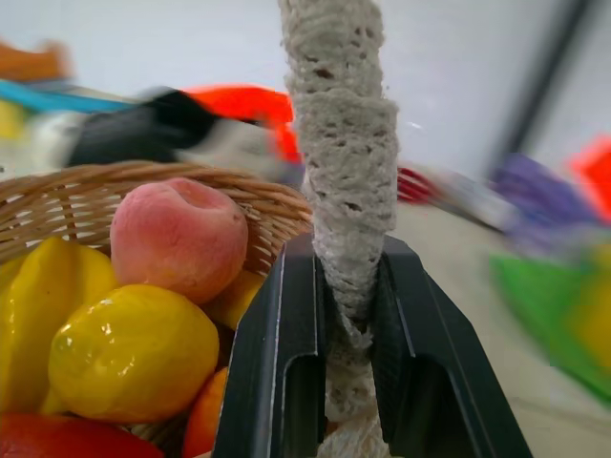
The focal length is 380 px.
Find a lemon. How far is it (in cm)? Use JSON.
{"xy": [132, 358], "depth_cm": 13.6}
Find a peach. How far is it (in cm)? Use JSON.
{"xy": [179, 234], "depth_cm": 17.3}
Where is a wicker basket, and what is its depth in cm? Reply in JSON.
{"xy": [71, 204], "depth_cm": 21.3}
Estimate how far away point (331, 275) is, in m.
0.071
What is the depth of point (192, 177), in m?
0.225
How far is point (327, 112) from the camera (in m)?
0.065
